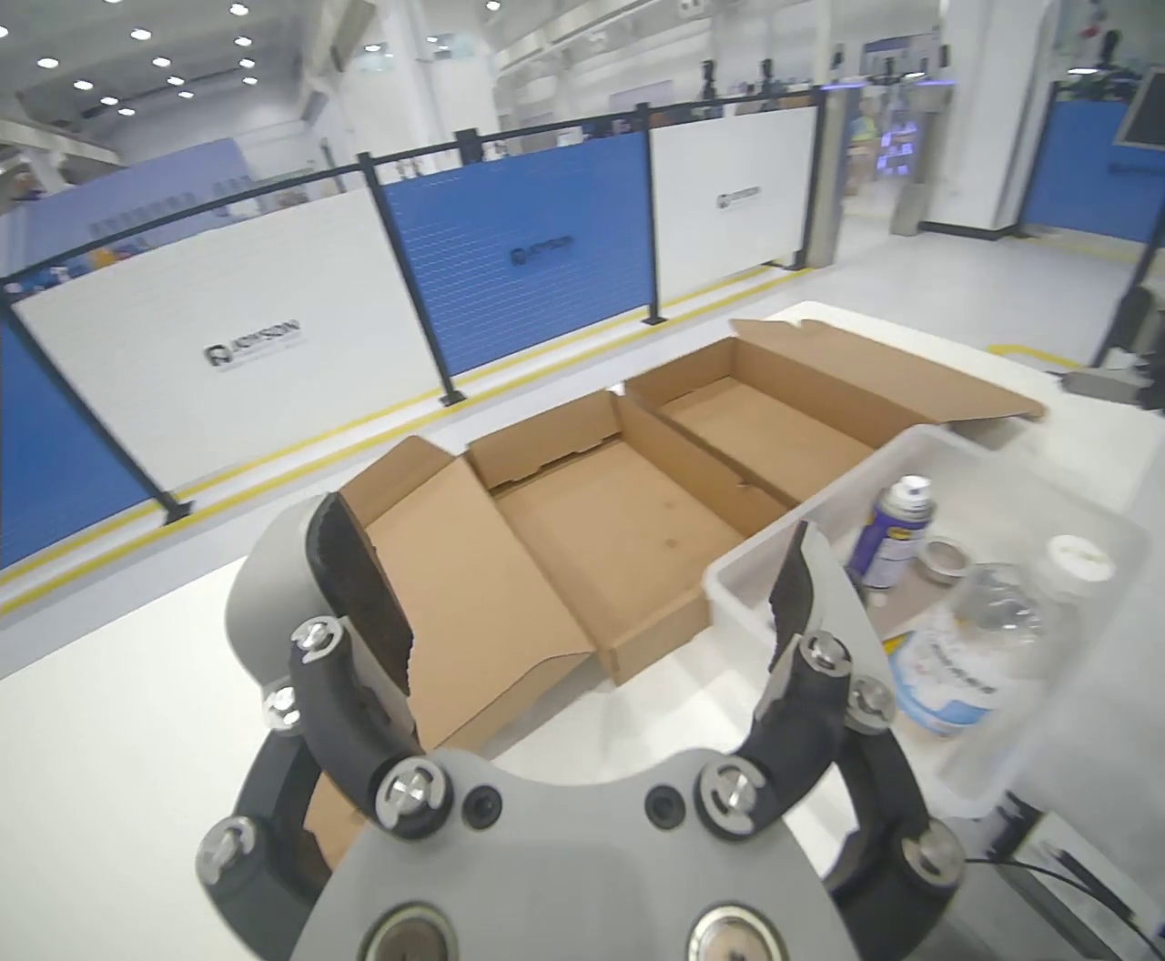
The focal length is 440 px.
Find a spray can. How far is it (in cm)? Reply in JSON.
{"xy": [904, 509], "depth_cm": 33.2}
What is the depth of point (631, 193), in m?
2.39
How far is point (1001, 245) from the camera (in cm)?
308.1
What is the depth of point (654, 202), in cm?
248.5
